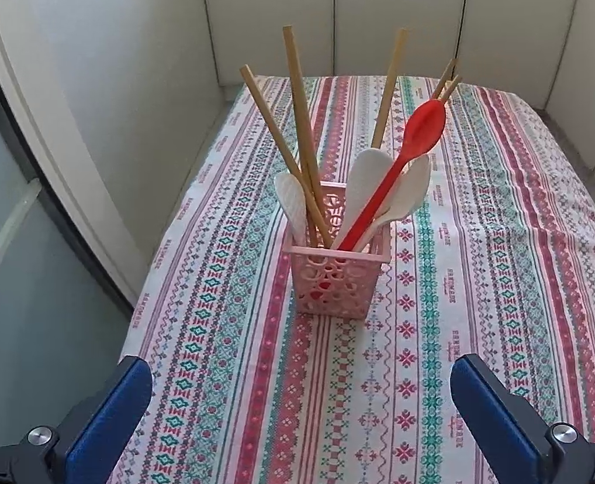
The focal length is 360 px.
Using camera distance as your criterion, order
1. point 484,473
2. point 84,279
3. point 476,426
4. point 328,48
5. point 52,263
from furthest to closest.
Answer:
1. point 328,48
2. point 84,279
3. point 52,263
4. point 484,473
5. point 476,426

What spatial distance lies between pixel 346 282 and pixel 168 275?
194 millimetres

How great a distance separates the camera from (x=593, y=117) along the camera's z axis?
0.764m

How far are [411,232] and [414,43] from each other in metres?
0.882

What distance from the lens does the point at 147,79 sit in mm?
698

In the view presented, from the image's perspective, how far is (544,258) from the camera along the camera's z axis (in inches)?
14.05

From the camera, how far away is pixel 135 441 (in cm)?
25.3

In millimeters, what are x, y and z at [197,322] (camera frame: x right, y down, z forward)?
(-95, 76, 329)

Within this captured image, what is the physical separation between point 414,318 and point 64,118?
0.416 metres

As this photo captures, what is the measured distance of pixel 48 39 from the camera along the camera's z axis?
0.371 meters

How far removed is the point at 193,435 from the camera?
10.27 inches

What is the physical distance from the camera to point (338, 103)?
1.903 feet

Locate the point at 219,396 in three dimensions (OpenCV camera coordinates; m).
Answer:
(-0.067, 0.132, 0.284)

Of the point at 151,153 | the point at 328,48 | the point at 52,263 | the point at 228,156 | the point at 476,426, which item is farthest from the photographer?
the point at 328,48

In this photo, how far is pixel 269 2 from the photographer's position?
91.8 centimetres

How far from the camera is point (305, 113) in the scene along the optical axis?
0.264 meters

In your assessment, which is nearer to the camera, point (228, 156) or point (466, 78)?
point (228, 156)

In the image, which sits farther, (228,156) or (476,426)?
(228,156)

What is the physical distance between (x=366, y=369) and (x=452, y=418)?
3.50 inches

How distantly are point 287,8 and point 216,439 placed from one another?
43.39 inches

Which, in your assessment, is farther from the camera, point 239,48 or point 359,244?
point 239,48

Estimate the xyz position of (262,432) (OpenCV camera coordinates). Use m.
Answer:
(-0.029, 0.154, 0.263)

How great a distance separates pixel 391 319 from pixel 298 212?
0.140 metres
